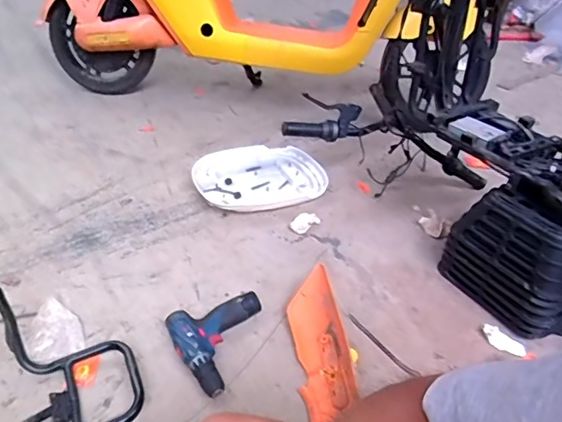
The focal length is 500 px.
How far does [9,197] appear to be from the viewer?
1224 mm

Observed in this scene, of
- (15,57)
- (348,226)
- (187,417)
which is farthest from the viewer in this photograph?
(15,57)

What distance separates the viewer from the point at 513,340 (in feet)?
3.239

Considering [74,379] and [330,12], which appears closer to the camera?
[74,379]

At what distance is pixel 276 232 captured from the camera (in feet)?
3.944

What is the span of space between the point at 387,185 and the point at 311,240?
0.334 metres

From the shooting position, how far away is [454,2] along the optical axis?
1138 mm

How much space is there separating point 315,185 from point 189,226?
361mm

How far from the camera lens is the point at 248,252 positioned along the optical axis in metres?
1.146

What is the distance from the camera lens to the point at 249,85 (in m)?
1.836

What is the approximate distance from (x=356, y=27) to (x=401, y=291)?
0.794 m

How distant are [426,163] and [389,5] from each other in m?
0.451

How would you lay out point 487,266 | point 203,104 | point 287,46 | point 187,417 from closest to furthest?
point 187,417, point 487,266, point 287,46, point 203,104

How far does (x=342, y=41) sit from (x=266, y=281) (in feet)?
2.742

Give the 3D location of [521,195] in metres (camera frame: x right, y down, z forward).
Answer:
(0.464, -0.030, 0.996)

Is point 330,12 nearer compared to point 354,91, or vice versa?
point 354,91

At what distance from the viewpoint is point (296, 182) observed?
1.347m

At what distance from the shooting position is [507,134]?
1.073 metres

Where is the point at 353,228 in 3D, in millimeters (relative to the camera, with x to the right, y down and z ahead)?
(176, 42, 1227)

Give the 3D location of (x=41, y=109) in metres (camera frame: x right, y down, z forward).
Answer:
(-0.796, -0.338, 1.599)

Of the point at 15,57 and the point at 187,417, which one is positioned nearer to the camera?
the point at 187,417

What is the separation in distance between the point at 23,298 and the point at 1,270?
110 mm

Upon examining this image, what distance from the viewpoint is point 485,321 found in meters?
1.056
